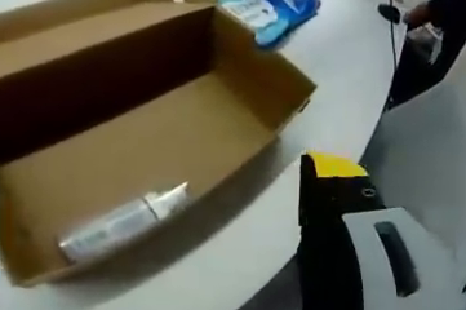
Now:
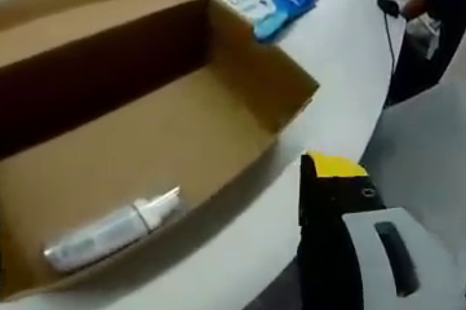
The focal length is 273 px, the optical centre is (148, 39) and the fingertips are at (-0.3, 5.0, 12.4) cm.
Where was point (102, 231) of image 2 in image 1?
[114, 223]
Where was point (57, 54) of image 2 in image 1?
[69, 61]
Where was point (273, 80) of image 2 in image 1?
[274, 85]
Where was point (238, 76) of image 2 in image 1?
[241, 82]
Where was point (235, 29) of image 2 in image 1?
[238, 36]
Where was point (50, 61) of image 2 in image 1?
[66, 66]
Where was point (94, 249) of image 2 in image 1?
[108, 240]
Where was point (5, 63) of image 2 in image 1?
[22, 68]
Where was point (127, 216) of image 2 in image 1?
[137, 209]
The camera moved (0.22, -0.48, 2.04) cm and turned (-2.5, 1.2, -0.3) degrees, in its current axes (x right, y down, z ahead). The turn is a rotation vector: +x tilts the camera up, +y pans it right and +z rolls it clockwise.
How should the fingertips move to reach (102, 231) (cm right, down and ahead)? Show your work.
Match in image 1: (114, 223)
Lens distortion: too large to triangulate
Depth by eye ~ 15.9 cm
Right of the camera ~ -3.3 cm
Down from the camera ~ 13.9 cm
Offset = (right, down, depth) - fingertips = (-3.3, 13.9, 15.9) - (-0.3, 5.0, 12.4) = (-3.0, 8.9, 3.5) cm
Would closing now pinch that exact spot? no
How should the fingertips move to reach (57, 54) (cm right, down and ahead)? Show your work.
Match in image 1: (69, 61)
Lens distortion: small
Without the rotation = (69, 61) rotated by (2.5, -1.2, 0.3) degrees = (63, 49)
Disparity in x = 63 - 57 = 6 px, too small to triangulate
Depth by eye ~ 21.3 cm
Right of the camera ~ -7.4 cm
Down from the camera ~ 1.3 cm
Offset = (right, down, depth) - fingertips = (-7.4, 1.3, 21.3) - (-0.3, 5.0, 12.4) = (-7.1, -3.7, 8.9) cm
Would closing now pinch that exact spot? no
